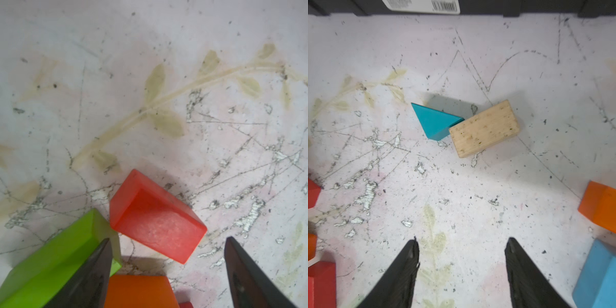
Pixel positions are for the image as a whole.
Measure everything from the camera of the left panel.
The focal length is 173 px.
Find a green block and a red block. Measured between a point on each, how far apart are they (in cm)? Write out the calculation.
Green block: at (54, 264), depth: about 8.9 cm
Red block: at (155, 224), depth: about 10.6 cm
Difference across the image: about 5.2 cm
Depth difference = 10.6 - 8.9 = 1.7 cm
Distance = sqrt(difference across the image^2 + depth difference^2) = sqrt(5.2^2 + 1.7^2) = 5.5 cm
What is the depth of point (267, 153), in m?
0.167
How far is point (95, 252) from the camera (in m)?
0.082
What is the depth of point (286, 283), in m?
0.221
